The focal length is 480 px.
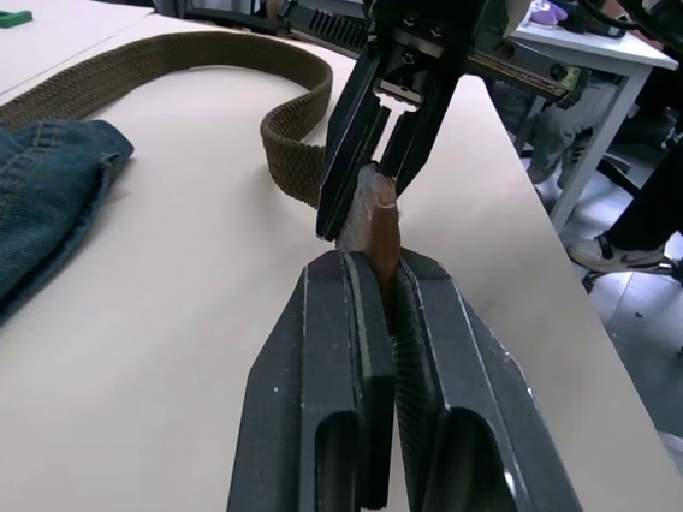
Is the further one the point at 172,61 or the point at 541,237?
the point at 172,61

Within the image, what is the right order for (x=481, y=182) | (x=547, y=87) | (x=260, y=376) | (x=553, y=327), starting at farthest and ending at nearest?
(x=481, y=182)
(x=553, y=327)
(x=547, y=87)
(x=260, y=376)

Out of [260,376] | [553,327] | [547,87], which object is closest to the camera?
[260,376]

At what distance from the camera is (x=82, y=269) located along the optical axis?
0.215m

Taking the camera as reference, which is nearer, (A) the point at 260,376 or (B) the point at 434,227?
(A) the point at 260,376

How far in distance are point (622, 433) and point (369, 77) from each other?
16.9 centimetres

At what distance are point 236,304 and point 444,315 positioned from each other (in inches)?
6.04

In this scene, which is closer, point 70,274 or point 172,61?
point 70,274

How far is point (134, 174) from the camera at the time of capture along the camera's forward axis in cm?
28.2

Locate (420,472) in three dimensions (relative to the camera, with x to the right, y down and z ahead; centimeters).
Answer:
(1.1, 2.9, 6.4)

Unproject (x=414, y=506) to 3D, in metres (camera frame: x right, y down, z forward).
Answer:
(0.011, 0.036, 0.069)

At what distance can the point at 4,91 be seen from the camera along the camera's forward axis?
343 millimetres

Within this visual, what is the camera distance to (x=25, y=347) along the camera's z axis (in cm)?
17.8

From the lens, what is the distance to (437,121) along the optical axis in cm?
17.7

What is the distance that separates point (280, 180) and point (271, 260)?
5.2 centimetres

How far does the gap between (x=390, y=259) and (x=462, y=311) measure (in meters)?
0.017

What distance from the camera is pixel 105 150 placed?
0.264 m

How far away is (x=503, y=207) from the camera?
1.045ft

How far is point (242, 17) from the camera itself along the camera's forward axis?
0.837 meters

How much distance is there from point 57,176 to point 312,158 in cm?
12.4

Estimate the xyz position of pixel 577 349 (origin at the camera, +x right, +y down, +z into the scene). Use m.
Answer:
(0.110, 0.043, 0.219)

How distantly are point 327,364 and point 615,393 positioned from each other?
0.621 ft

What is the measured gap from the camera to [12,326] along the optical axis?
0.184 meters
